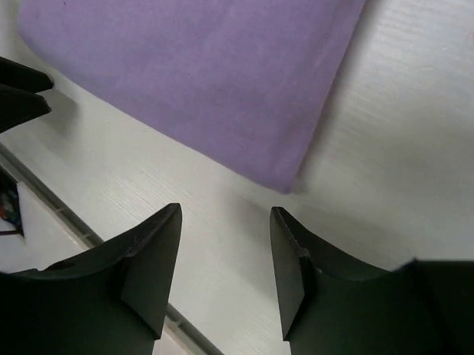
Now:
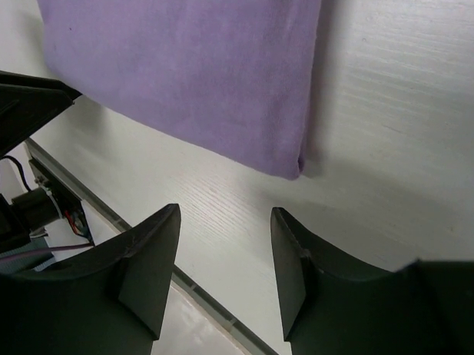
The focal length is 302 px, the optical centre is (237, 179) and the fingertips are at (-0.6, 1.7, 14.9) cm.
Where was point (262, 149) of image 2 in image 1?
[263, 163]
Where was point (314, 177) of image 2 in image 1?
[299, 194]
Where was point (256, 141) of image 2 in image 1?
[260, 155]
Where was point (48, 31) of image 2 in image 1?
out of view
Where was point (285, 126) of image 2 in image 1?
[291, 146]
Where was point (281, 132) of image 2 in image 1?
[286, 151]
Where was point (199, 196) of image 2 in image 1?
[172, 195]
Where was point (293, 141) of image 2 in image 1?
[294, 161]
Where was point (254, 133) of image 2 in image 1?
[260, 148]
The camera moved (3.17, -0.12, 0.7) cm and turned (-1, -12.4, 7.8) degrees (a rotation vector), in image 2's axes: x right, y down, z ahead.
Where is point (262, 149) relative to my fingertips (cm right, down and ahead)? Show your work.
Same point in image 1: (263, 163)
Lens distortion: small
Corrected for the turn = (263, 163) rotated by (1, 12.4, -7.8) degrees = (328, 149)
Shift in x = 328 - 262 = 66 px
Pixels from centre = 328 - 237 = 91 px
Depth = (focal length * move right - pixels from centre * move ahead) / shift = (302 * 3.17 - 91 * 0.7) / 66 = (957.34 - 63.7) / 66 = 893.64 / 66 = 13.5 cm
Right of the camera = (x - centre x) * depth / focal length = (262 - 237) * 13.5 / 302 = 1.1 cm
Down from the camera = (y - centre y) * depth / focal length = (149 - 179) * 13.5 / 302 = -1.3 cm
Offset = (right, down, depth) - fingertips = (1.1, -1.3, 13.5) - (-0.6, 1.7, 14.9) = (1.7, -3.0, -1.4) cm
Is that point where the fingertips would close? no
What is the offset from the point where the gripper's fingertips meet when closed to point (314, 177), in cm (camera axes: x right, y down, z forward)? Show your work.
Same point in image 1: (299, 194)
Lens distortion: small
Corrected for the turn = (299, 194) rotated by (1, 12.4, -7.8) degrees = (372, 176)
Shift in x = 372 - 314 = 58 px
Pixels from centre = 372 - 237 = 135 px
Depth = (focal length * move right - pixels from centre * move ahead) / shift = (302 * 3.17 - 135 * 0.7) / 58 = (957.34 - 94.5) / 58 = 862.84 / 58 = 14.9 cm
Right of the camera = (x - centre x) * depth / focal length = (314 - 237) * 14.9 / 302 = 3.8 cm
Down from the camera = (y - centre y) * depth / focal length = (177 - 179) * 14.9 / 302 = -0.1 cm
Offset = (right, down, depth) - fingertips = (3.8, -0.1, 14.9) - (-0.6, 1.7, 14.9) = (4.4, -1.8, 0.0) cm
Is that point where the fingertips would close? maybe
